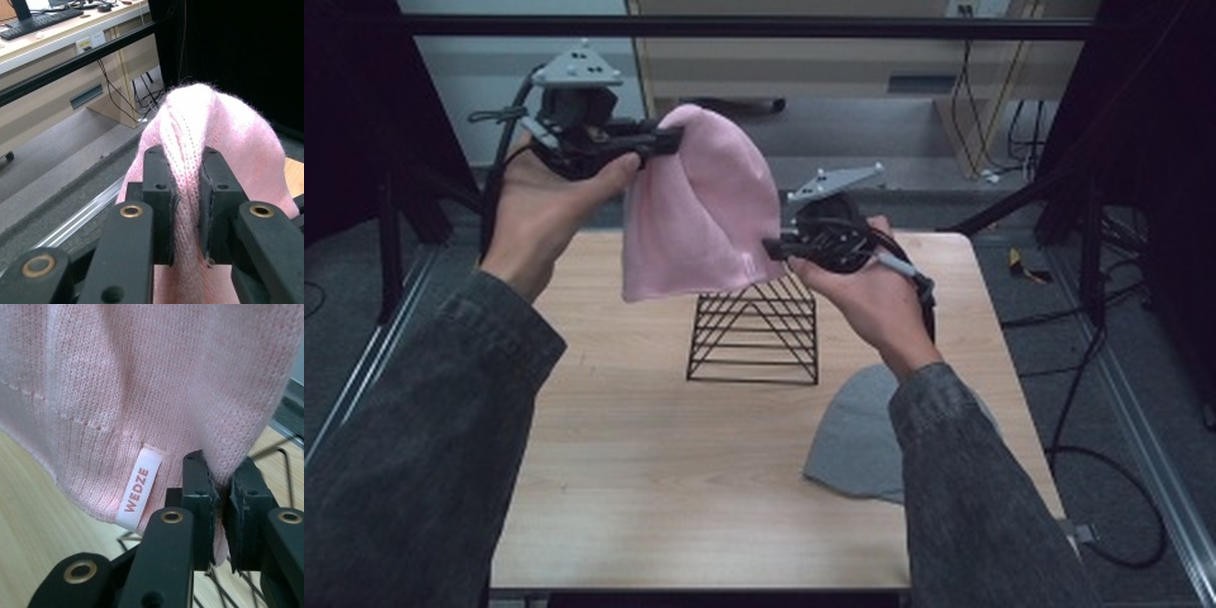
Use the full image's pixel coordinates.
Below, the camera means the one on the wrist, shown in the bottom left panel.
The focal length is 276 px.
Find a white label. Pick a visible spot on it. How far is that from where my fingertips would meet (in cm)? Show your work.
Where the fingertips would meet: pixel (213, 471), depth ≈ 11.2 cm
White label: pixel (138, 488), depth ≈ 13.4 cm
Ahead = object depth - fingertip depth = 13.4 - 11.2 = 2.2 cm
Right of the fingertips ≈ -3.5 cm
Down from the fingertips ≈ 0.9 cm
Distance = sqrt(ahead^2 + right^2 + down^2) = sqrt(2.2^2 + (-3.5)^2 + 0.9^2) = 4.2 cm
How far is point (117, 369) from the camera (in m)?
0.106
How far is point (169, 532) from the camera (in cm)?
6.3
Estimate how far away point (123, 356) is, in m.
0.105
